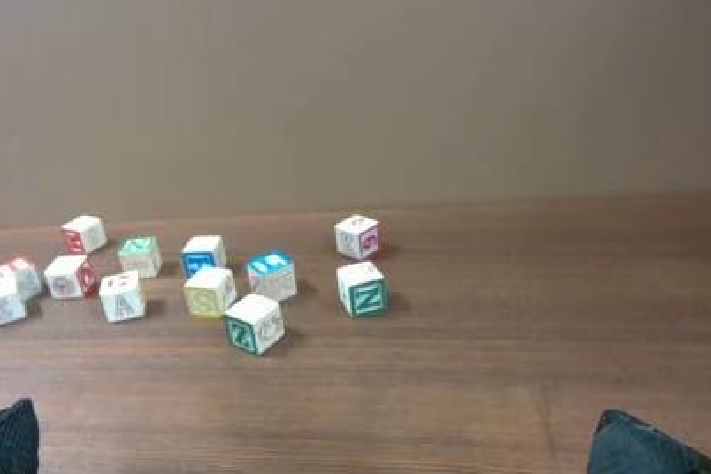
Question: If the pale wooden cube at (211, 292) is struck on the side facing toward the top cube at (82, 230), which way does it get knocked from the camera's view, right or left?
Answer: right

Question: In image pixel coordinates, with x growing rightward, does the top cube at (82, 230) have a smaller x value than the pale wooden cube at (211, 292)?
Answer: yes

